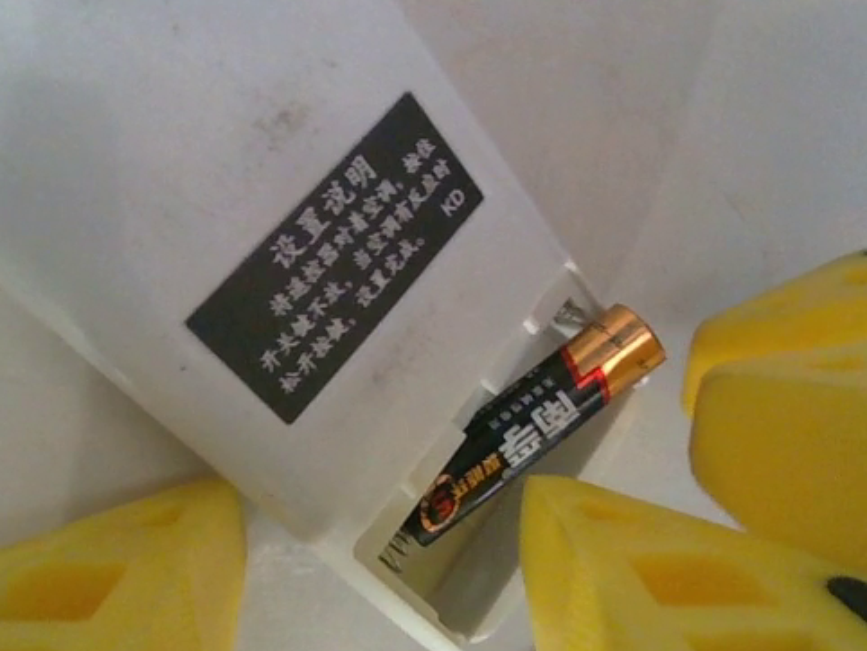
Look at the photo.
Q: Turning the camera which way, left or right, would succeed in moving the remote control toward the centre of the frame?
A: Left.
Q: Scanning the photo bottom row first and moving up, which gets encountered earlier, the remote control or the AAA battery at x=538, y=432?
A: The AAA battery.
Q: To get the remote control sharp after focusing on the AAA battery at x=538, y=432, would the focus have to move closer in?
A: Yes.
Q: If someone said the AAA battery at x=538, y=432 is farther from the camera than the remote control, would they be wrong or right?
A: Right.
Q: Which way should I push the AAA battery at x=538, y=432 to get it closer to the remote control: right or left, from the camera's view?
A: Left.
